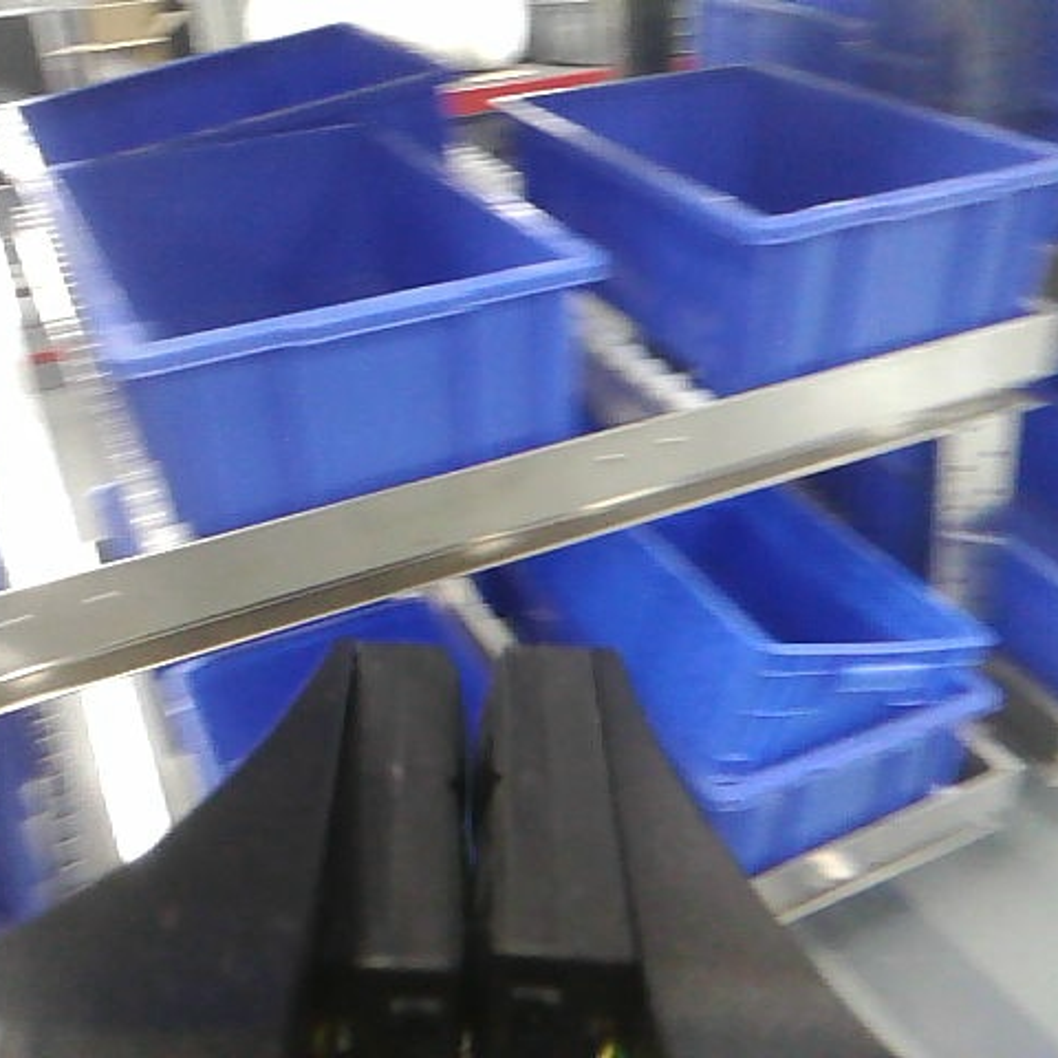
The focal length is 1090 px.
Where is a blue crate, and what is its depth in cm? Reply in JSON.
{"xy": [325, 329], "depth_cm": 71.3}
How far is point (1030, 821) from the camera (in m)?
1.622
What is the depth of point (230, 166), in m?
1.063
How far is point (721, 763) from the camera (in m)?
1.128
